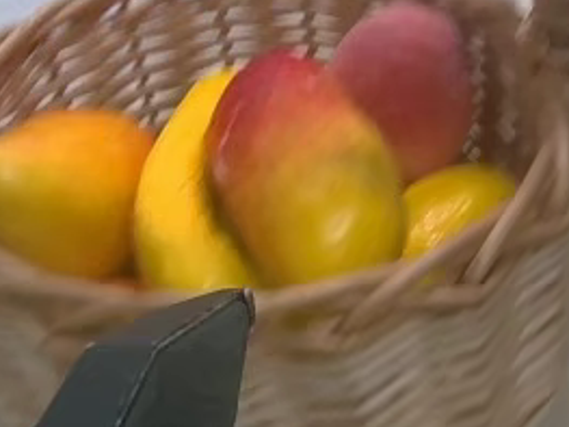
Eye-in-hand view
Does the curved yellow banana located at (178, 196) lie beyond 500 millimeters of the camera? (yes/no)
No

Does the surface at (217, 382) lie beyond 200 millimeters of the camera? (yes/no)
No

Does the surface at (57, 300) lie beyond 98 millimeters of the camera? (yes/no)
Yes

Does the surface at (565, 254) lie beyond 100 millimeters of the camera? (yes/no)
Yes

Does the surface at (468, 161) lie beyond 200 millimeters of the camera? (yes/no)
Yes

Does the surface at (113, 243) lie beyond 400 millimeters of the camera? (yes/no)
No

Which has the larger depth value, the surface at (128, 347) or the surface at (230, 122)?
The surface at (230, 122) lies farther out.

